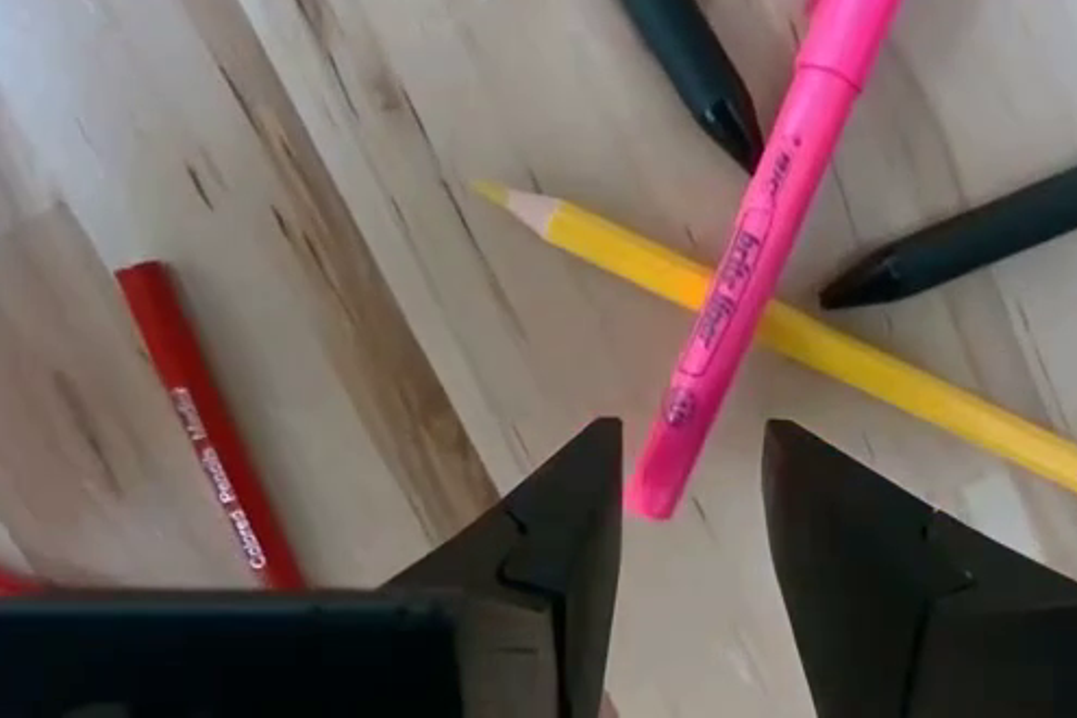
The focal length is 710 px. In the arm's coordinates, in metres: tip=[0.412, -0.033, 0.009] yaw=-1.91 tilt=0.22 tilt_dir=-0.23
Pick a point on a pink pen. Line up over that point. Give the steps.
Pink pen: pixel (777, 194)
Where the gripper would land: (703, 445)
Error right in the image: about 0.011 m
Error up in the image: about 0.040 m
Image right, in the arm's axes = (cos(yaw), sin(yaw)) = (cos(-1.91), sin(-1.91)) = (-0.333, -0.943)
Image up, in the arm's axes = (-sin(yaw), cos(yaw)) = (0.943, -0.333)
Move = error right * image right + error up * image up = 0.011 * (-0.333, -0.943) + 0.040 * (0.943, -0.333) = (0.034, -0.024) m
Goal = tip + move = (0.412, -0.033) + (0.034, -0.024) = (0.446, -0.057) m
Length of the move = sqrt(0.034^2 + (-0.024)^2) = 0.042 m
Lined up before the move (within 0.02 m)? 0.042 >= 0.02, so no
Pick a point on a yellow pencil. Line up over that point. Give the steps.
Yellow pencil: pixel (921, 405)
Where the gripper would land: (703, 445)
Error right in the image: about 0.040 m
Error up in the image: about 0.004 m
Image right, in the arm's axes = (cos(yaw), sin(yaw)) = (cos(-1.91), sin(-1.91)) = (-0.333, -0.943)
Image up, in the arm's axes = (-sin(yaw), cos(yaw)) = (0.943, -0.333)
Move = error right * image right + error up * image up = 0.040 * (-0.333, -0.943) + 0.004 * (0.943, -0.333) = (-0.010, -0.039) m
Goal = tip + move = (0.412, -0.033) + (-0.010, -0.039) = (0.402, -0.072) m
Length of the move = sqrt((-0.010)^2 + (-0.039)^2) = 0.040 m
Lined up before the move (within 0.02 m)? 0.040 >= 0.02, so no
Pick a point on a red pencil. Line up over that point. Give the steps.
Red pencil: pixel (199, 425)
Where the gripper would land: (703, 445)
Error right in the image: about -0.088 m
Error up in the image: about 0.001 m
Image right, in the arm's axes = (cos(yaw), sin(yaw)) = (cos(-1.91), sin(-1.91)) = (-0.333, -0.943)
Image up, in the arm's axes = (-sin(yaw), cos(yaw)) = (0.943, -0.333)
Move = error right * image right + error up * image up = -0.088 * (-0.333, -0.943) + 0.001 * (0.943, -0.333) = (0.030, 0.083) m
Goal = tip + move = (0.412, -0.033) + (0.030, 0.083) = (0.442, 0.050) m
Length of the move = sqrt(0.030^2 + 0.083^2) = 0.088 m
Lined up before the move (within 0.02 m)? 0.088 >= 0.02, so no
